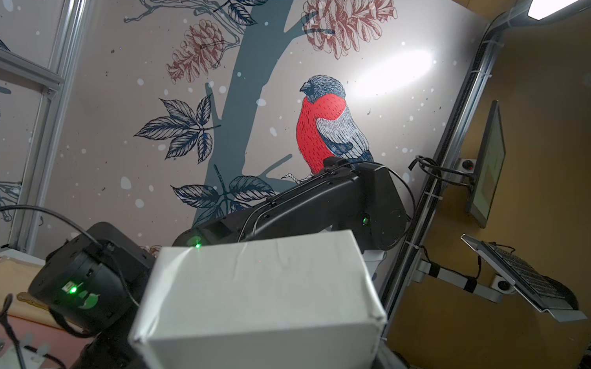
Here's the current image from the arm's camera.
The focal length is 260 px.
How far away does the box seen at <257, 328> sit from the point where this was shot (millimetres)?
That's 70mm.

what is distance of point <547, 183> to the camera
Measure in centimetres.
Close to 90.1cm.

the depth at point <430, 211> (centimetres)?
Roughly 76.7cm from the viewpoint.

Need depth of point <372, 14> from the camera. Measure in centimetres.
About 72.7cm from the camera.

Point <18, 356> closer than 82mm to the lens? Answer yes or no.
No

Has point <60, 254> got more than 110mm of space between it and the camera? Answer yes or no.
Yes

